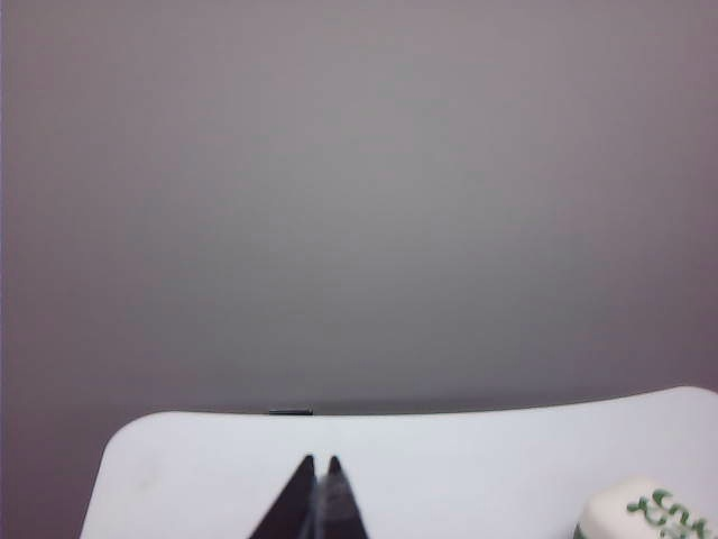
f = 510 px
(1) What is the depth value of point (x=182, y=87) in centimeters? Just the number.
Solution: 62.6
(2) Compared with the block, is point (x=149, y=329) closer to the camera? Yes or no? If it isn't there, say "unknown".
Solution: No
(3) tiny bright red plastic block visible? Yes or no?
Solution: No
